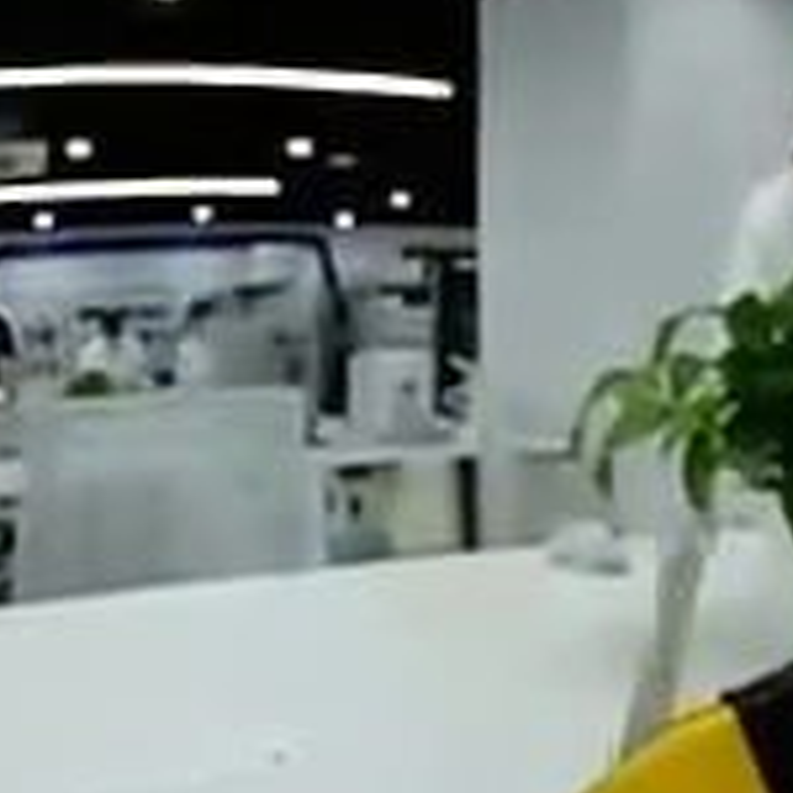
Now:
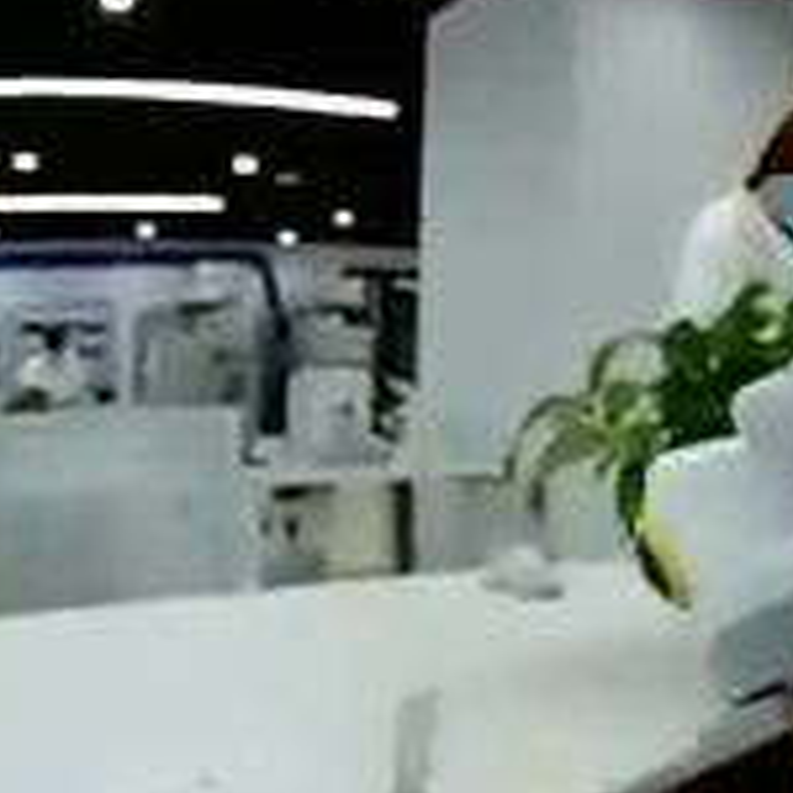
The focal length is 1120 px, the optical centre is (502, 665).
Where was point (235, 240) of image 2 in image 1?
[292, 222]
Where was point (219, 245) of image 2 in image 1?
[276, 228]
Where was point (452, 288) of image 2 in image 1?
[510, 265]
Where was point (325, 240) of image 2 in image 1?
[382, 221]
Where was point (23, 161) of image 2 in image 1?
[76, 148]
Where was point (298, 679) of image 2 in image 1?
[366, 656]
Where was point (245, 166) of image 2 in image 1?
[300, 149]
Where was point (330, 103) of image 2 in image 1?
[384, 84]
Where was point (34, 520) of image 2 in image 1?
[97, 503]
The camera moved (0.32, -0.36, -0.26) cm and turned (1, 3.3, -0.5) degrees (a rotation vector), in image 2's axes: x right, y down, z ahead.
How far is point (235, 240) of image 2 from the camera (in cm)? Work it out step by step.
In image 1: (292, 222)
Lens distortion: too large to triangulate
Estimated depth ≈ 472.6 cm
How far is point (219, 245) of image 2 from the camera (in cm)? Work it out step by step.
In image 1: (276, 228)
Lens distortion: too large to triangulate
Estimated depth ≈ 471.7 cm
